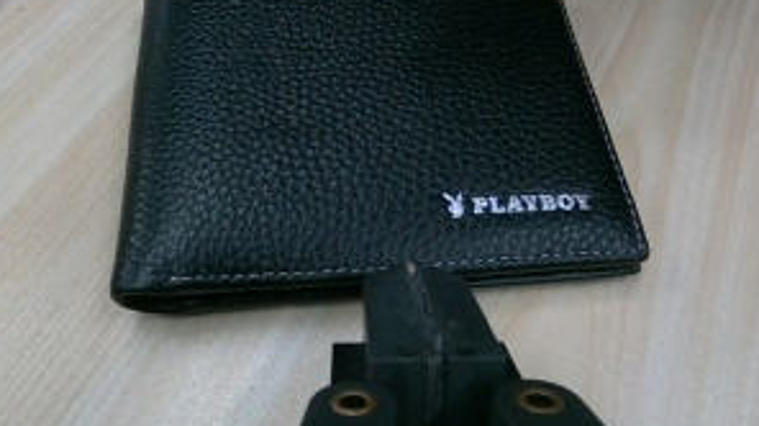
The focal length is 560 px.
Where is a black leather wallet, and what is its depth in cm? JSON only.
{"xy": [367, 134], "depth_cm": 13.0}
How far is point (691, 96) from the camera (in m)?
0.153
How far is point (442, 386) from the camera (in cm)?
7.4
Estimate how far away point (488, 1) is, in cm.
15.1
